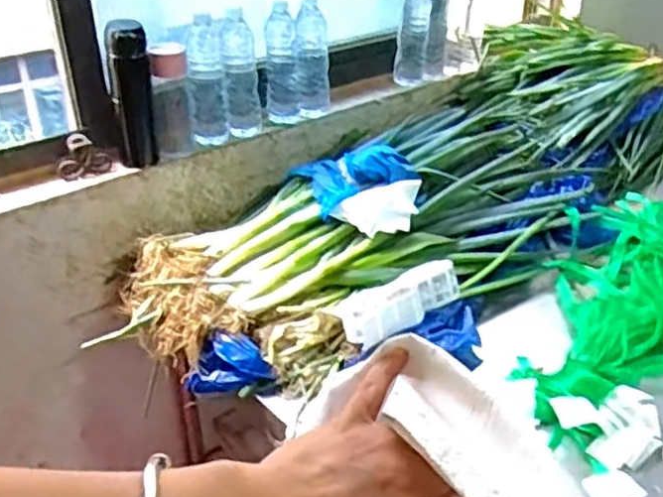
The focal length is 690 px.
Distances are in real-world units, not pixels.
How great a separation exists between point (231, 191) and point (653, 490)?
823 mm

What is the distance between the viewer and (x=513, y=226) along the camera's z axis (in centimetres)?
123.2

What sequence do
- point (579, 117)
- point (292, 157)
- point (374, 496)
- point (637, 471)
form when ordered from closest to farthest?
point (374, 496)
point (637, 471)
point (292, 157)
point (579, 117)

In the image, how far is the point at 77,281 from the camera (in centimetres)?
112.3

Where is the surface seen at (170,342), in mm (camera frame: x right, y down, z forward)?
(-240, 140, 1030)

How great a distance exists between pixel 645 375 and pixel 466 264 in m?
0.31

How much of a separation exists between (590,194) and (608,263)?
0.15m

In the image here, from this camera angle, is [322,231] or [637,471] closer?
[637,471]

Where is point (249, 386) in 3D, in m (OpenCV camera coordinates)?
(-0.116, 0.195, 0.981)

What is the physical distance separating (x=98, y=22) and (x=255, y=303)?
1.658 ft

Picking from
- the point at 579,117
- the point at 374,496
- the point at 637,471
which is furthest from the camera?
the point at 579,117

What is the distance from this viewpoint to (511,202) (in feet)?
4.11

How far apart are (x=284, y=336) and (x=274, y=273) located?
10.8cm

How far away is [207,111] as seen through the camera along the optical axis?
1205mm

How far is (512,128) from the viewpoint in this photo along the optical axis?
140.9 cm

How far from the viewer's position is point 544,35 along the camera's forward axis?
1.70m

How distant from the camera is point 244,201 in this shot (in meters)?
1.30

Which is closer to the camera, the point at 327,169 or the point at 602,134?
the point at 327,169

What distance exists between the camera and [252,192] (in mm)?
1305

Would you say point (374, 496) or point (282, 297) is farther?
point (282, 297)

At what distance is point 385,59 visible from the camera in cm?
154.3

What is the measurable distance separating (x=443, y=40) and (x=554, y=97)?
274mm

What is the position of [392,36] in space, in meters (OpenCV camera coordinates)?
(0.137, -0.479, 1.560)
